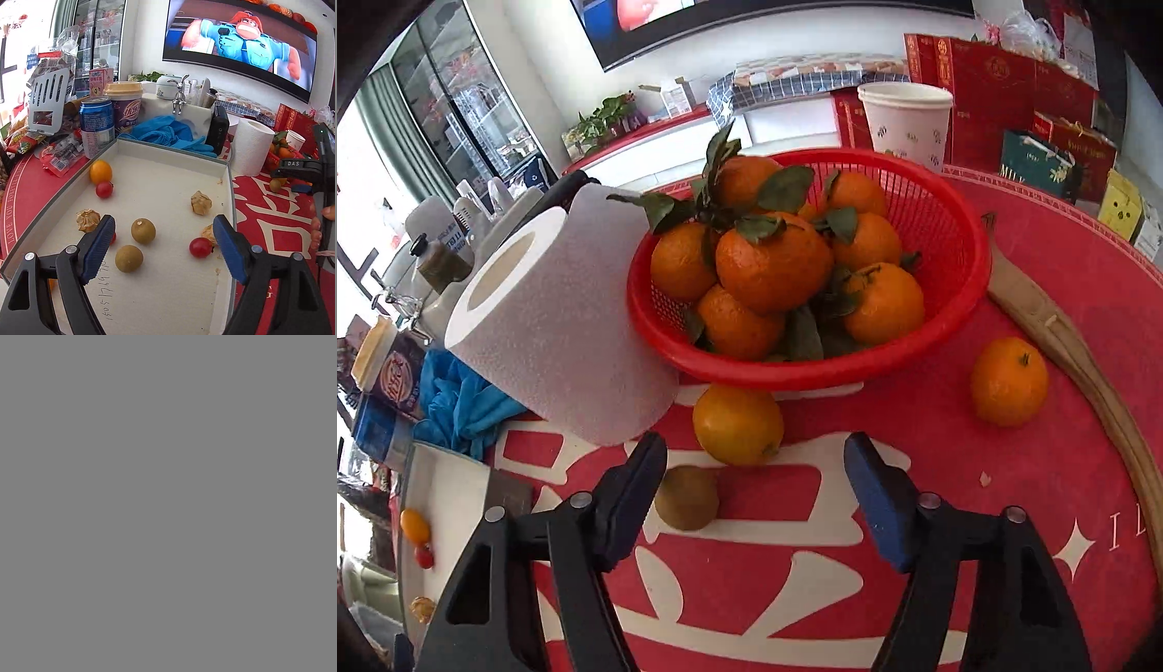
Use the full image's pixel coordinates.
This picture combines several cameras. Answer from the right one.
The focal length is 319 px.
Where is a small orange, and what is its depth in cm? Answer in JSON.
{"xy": [739, 423], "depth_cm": 11.2}
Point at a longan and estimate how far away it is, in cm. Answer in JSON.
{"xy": [687, 498], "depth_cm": 11.0}
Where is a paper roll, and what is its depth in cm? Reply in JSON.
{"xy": [563, 321], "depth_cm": 10.0}
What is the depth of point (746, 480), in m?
0.128
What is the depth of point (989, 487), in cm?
9.5
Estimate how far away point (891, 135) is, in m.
0.169
